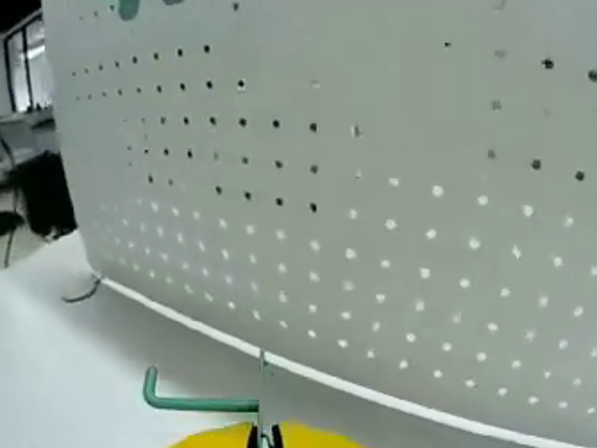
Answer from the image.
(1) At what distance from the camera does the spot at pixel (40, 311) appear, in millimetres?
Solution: 372 mm.
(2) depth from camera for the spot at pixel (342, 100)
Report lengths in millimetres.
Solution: 204 mm.
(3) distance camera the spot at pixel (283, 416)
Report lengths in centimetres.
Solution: 26.6 cm.
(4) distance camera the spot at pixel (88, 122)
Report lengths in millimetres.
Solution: 323 mm.
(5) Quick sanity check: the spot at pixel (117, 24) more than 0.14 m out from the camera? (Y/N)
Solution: Y.
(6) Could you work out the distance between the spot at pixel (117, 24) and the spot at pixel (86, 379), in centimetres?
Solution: 31.6 cm.
